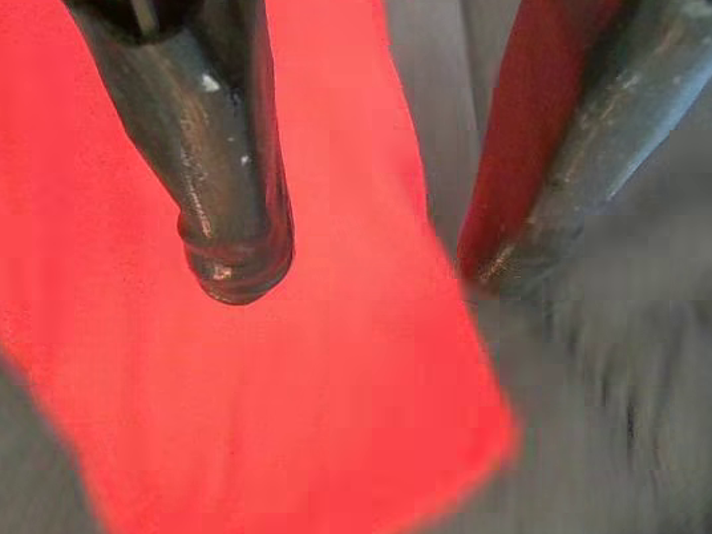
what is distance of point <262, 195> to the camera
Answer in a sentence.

The range from the camera to point <262, 195> is 2.7 in.

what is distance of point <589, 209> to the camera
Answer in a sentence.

The range from the camera to point <589, 209> is 2.8 in.

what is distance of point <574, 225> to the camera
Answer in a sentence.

The range from the camera to point <574, 225> is 3.0 in.

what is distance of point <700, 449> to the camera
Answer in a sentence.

The range from the camera to point <700, 449> is 21.6 in.

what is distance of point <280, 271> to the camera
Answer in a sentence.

The range from the camera to point <280, 271> is 3.5 in.

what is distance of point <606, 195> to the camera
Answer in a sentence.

The range from the camera to point <606, 195> is 2.7 in.

